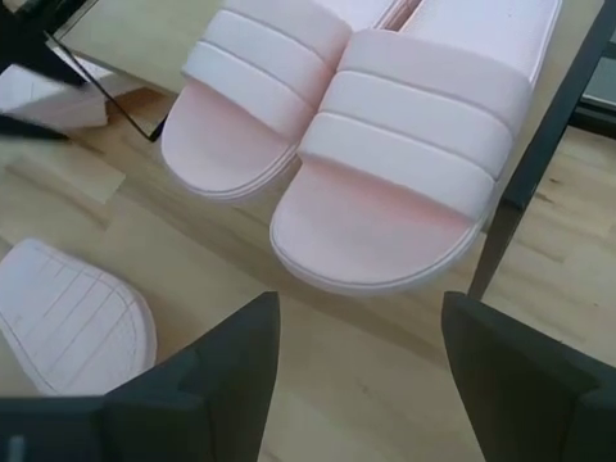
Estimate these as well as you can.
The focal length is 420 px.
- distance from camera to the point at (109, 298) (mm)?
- About 356 millimeters.
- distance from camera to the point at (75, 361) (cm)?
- It's about 33.4 centimeters away.
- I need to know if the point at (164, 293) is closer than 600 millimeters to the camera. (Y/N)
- Y
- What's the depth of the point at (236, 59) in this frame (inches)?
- 9.3 inches or so.
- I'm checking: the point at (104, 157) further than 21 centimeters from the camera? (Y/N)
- Y
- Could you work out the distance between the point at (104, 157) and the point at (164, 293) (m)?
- Just about 0.210 meters.
